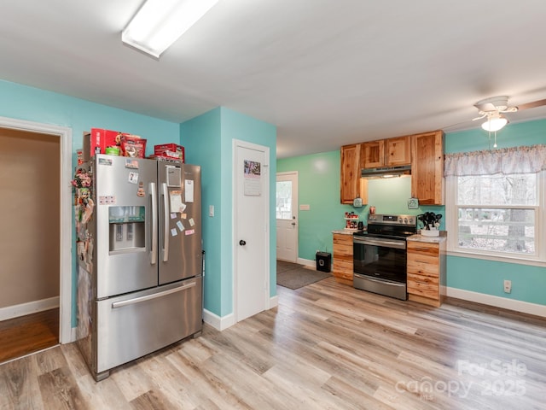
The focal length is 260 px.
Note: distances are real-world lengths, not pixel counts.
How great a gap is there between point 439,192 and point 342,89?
2394 mm

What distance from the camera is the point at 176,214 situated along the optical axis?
2.49 meters

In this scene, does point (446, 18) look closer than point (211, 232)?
Yes

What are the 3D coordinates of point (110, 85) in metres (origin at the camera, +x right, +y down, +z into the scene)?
(-1.46, -1.07, 2.30)

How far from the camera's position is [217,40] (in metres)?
1.66

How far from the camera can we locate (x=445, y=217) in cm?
388

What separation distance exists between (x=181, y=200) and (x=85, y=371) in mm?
1628

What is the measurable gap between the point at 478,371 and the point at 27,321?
4724mm

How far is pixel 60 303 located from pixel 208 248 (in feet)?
4.86

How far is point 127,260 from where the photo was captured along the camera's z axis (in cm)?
218

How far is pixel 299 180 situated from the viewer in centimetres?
577

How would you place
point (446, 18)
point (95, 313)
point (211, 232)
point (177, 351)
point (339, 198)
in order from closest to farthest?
1. point (446, 18)
2. point (95, 313)
3. point (177, 351)
4. point (211, 232)
5. point (339, 198)

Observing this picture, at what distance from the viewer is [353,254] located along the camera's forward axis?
422cm

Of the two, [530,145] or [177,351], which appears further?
[530,145]

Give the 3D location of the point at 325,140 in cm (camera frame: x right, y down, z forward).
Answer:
(89, -109, 433)

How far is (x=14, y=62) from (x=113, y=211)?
1.29m

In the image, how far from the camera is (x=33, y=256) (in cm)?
336

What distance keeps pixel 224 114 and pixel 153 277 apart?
1832 millimetres

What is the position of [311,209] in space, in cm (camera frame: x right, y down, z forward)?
(84, 10, 556)

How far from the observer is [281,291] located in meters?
4.04

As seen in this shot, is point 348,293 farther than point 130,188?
Yes

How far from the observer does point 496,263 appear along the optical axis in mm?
3508

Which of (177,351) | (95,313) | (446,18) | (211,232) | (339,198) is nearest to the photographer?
(446,18)
